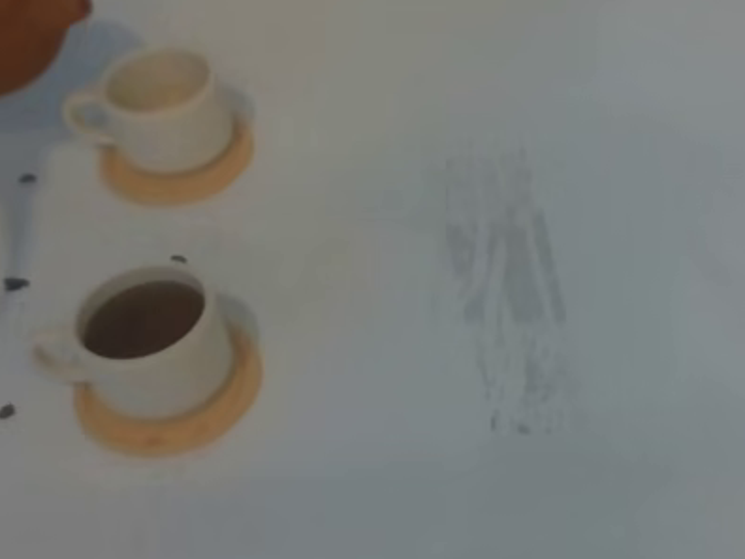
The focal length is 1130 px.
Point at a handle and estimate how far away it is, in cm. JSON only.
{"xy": [79, 100], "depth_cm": 51.1}
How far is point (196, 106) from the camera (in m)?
0.497
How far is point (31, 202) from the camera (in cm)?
52.3
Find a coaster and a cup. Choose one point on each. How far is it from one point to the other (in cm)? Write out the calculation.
Coaster: pixel (192, 430), depth ~ 42.2 cm
Cup: pixel (158, 104), depth ~ 52.0 cm
Difference across the image ~ 14.7 cm
Depth difference = 52.0 - 42.2 = 9.8 cm
Straight-line distance = sqrt(difference across the image**2 + depth difference**2) = sqrt(14.7**2 + 9.8**2) = 17.7 cm
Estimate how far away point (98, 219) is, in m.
0.511
